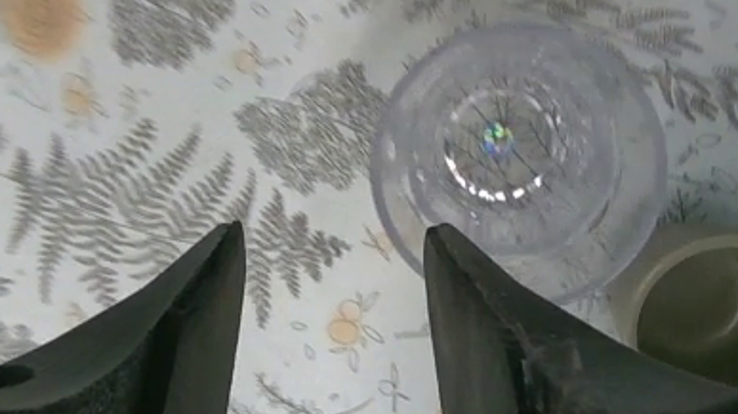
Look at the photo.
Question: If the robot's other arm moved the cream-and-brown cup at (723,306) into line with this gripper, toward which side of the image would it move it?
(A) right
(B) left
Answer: B

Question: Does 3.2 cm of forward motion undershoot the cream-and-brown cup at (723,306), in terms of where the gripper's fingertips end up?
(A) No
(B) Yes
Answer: B

